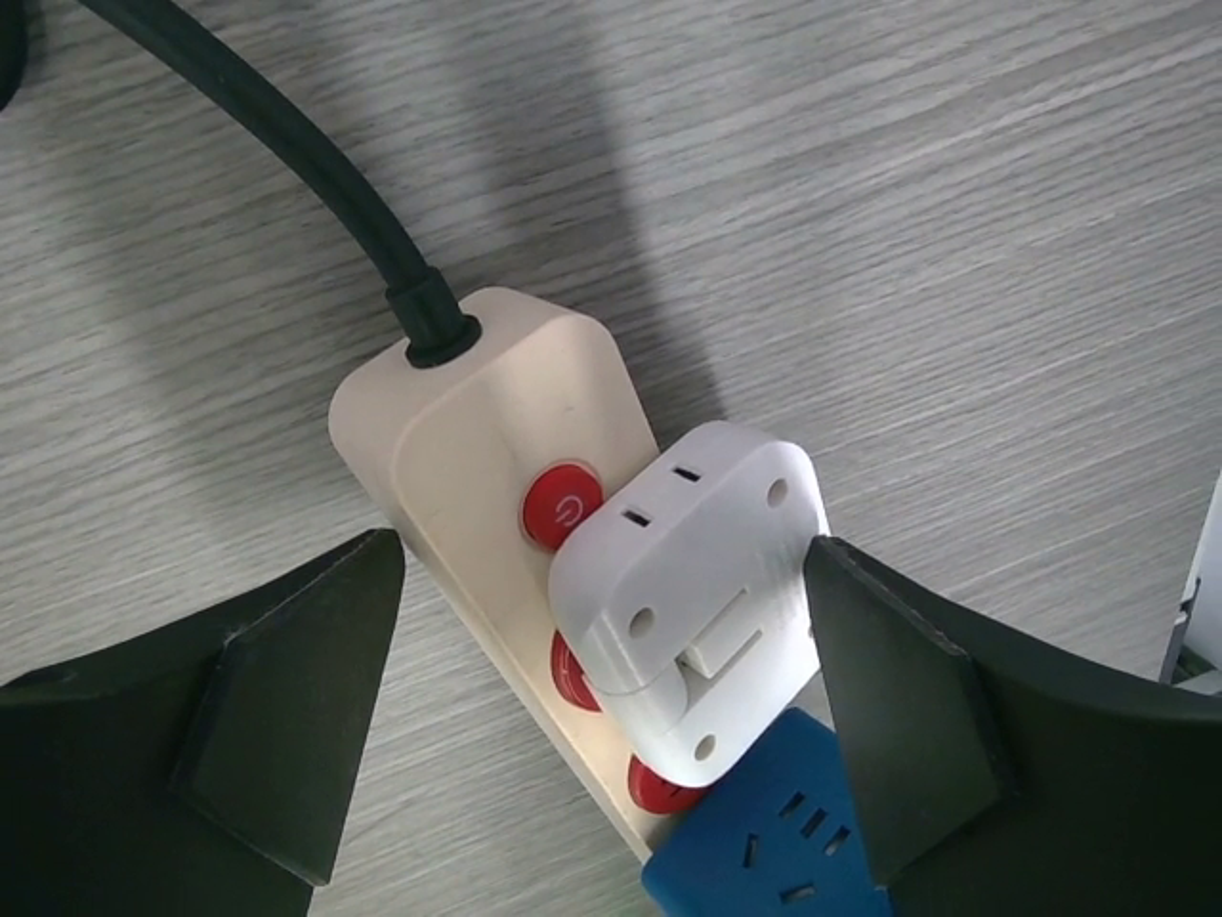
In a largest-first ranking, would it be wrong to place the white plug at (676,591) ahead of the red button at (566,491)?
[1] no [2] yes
1

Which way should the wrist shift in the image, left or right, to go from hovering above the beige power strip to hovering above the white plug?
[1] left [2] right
2

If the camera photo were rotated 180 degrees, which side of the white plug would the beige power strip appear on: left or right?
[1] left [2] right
2

